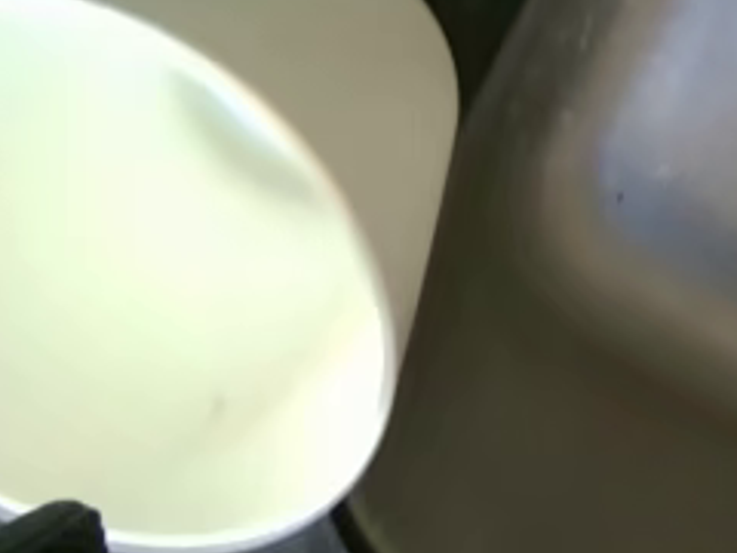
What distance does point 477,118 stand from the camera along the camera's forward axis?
0.20m

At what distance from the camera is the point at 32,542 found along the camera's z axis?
9.6cm

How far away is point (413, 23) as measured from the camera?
0.18 meters

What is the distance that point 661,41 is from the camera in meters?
0.19

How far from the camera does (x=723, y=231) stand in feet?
0.66

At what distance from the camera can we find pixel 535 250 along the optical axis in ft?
0.70

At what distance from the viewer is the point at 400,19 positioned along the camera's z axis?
174 millimetres

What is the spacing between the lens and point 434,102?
17.0 centimetres

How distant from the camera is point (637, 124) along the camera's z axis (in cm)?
19.5
